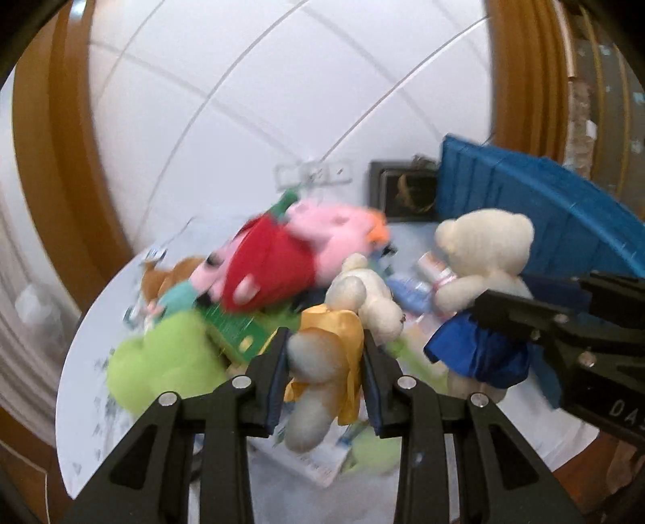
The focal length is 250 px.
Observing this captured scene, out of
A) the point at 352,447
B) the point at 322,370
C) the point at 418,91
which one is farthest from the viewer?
the point at 418,91

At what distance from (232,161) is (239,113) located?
160 millimetres

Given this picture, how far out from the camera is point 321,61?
54.7 cm

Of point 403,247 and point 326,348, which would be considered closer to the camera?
point 326,348

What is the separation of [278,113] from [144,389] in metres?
0.75

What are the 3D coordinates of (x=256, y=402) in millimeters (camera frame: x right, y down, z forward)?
(-21, 44, 73)

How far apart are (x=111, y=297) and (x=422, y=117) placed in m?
1.15

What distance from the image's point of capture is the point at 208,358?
0.856 ft

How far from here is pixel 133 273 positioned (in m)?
0.62

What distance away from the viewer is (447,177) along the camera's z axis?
47.8cm

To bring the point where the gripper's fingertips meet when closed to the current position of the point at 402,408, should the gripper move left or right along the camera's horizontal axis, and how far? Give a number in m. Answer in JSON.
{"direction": "right", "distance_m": 0.027}

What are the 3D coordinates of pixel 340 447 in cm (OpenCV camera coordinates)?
(2.5, 22.7, 26.1)

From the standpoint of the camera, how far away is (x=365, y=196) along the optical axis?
832 millimetres

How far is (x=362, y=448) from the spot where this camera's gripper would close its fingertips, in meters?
0.24

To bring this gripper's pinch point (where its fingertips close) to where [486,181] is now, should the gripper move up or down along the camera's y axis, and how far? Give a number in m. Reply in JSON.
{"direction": "up", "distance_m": 0.195}

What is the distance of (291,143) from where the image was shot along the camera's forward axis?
694 millimetres

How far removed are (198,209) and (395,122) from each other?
728 millimetres

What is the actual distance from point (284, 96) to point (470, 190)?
578 millimetres

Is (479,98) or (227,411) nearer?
(227,411)

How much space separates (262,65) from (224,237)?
556 mm

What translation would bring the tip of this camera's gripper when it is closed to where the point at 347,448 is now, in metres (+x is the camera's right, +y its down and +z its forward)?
(0.034, 0.193, 0.129)

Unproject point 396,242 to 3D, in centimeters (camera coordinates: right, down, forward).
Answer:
(20.6, -8.0, 65.5)

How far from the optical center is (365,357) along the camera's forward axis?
0.10 m

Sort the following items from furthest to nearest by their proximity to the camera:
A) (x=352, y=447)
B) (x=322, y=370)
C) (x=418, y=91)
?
(x=418, y=91) → (x=352, y=447) → (x=322, y=370)

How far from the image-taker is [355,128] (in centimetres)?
69.0

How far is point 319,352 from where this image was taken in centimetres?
9.4

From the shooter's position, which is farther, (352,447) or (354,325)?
(352,447)
